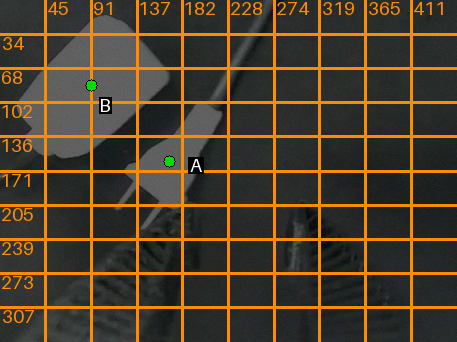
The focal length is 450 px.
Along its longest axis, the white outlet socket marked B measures 5.6 cm.
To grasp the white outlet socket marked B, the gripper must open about 3.3 cm.
